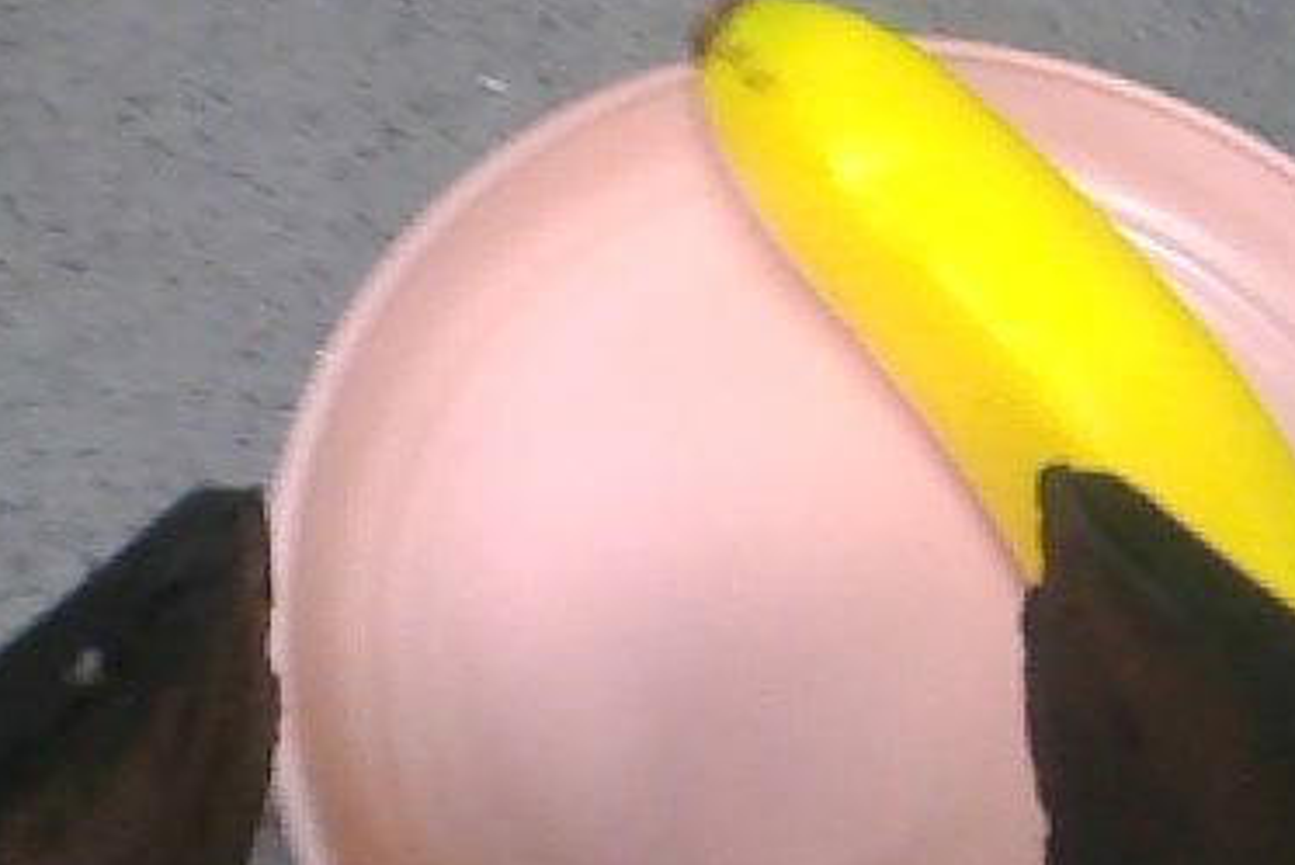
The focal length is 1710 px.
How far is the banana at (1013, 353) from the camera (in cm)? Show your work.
True size ≈ 4.1 cm
Opposite edges: (925, 419), (1143, 258)
Apparent size = √((1143 − 925)² + (419 − 258)²) = 271 px
Distance from the camera = focal length × true size ÷ apparent size = 1710 × 4.1 ÷ 271 = 25.9 cm
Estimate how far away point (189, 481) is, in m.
0.275
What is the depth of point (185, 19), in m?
0.331
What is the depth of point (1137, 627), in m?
0.094
